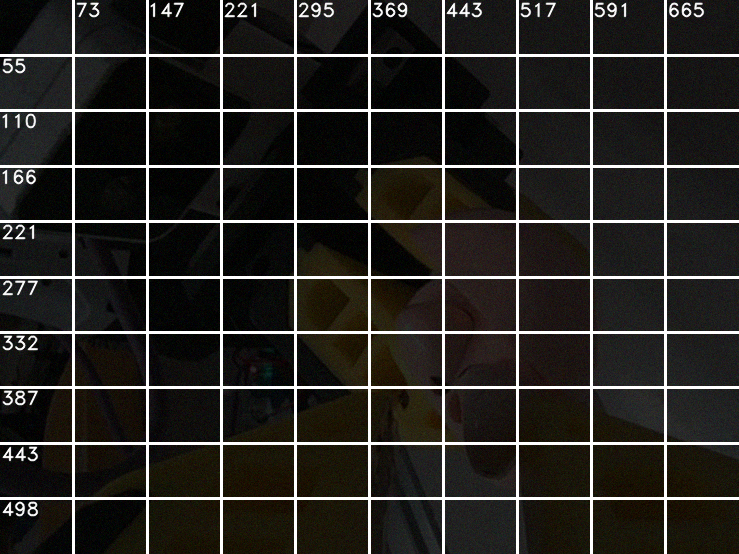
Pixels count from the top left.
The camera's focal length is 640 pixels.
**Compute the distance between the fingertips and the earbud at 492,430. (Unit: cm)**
Roughly 0.8 cm

